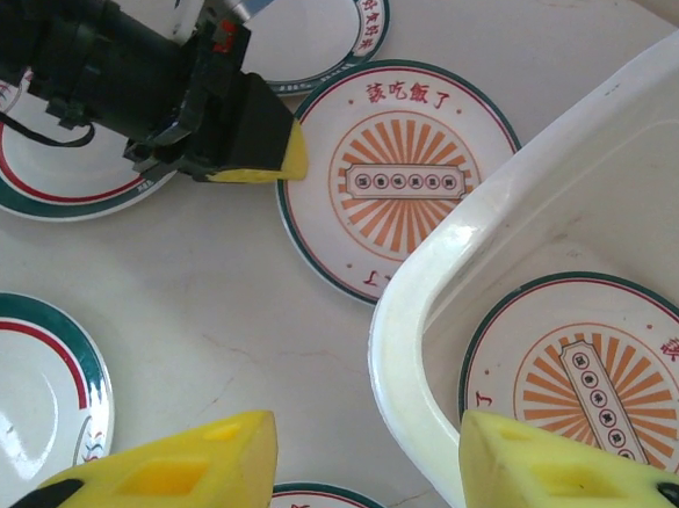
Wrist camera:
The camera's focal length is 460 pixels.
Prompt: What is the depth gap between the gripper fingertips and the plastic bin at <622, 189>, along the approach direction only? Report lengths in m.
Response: 0.201 metres.

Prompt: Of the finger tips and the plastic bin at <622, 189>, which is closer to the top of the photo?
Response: The plastic bin at <622, 189>.

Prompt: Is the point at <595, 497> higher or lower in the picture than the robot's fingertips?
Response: Lower.

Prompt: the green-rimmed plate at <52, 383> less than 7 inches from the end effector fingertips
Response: No.

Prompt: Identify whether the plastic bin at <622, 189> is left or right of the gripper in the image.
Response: Right.

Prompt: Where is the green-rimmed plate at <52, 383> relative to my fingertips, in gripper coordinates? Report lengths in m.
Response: 0.200 metres left / 0.120 metres down / 0.152 metres forward.

